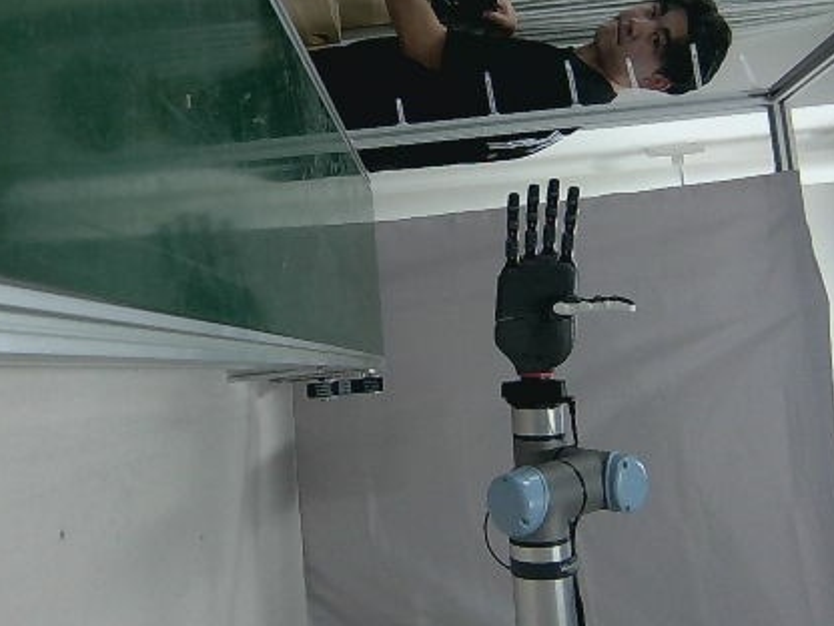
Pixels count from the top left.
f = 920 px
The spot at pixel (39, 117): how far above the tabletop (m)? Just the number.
0.000
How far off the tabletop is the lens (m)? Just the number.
0.121
